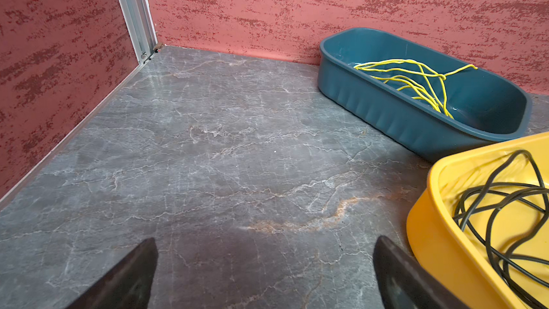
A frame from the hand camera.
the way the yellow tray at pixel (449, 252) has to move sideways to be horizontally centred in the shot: left.
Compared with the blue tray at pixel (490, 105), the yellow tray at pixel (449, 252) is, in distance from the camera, closer.
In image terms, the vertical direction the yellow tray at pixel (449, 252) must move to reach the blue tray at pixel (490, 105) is up.
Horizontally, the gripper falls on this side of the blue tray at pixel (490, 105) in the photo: left
